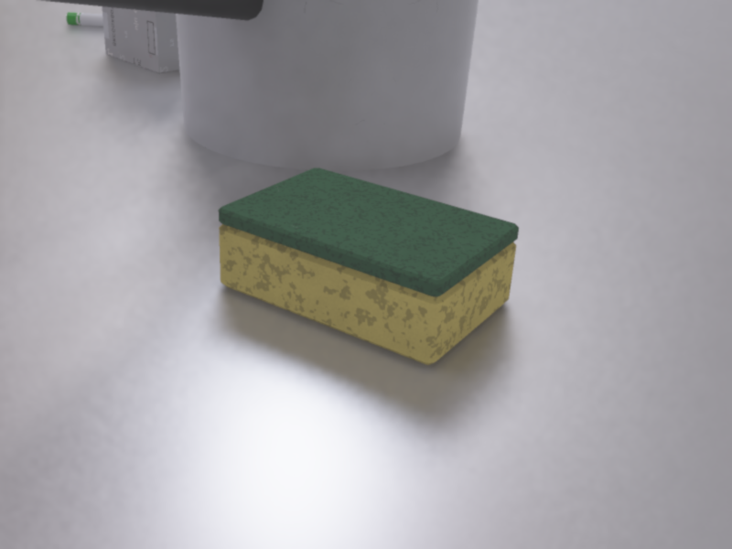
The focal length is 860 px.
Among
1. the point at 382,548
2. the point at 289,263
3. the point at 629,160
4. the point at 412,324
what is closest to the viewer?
the point at 382,548

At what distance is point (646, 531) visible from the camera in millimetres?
219

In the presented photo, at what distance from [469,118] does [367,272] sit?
11.43 inches

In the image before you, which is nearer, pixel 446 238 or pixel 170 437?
pixel 170 437

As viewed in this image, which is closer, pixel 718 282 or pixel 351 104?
pixel 718 282

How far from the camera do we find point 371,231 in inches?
11.80

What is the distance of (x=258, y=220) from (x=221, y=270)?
3.0 centimetres

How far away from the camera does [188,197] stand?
40.4 cm

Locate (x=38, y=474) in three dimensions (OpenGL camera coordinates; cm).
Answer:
(-8.6, -5.2, -22.6)

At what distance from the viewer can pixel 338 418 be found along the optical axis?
25.4 cm

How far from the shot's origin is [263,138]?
442mm

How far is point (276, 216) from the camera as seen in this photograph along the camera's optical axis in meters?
0.31

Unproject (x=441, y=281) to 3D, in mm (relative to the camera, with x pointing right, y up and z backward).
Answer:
(24, -2, -269)

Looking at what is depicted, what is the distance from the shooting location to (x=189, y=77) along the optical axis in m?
0.46

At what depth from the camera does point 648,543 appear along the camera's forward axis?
0.21 meters

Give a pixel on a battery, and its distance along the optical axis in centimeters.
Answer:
(84, 19), 73.4 centimeters

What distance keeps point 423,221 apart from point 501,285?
3.7 centimetres

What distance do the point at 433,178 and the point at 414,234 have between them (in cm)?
15.0
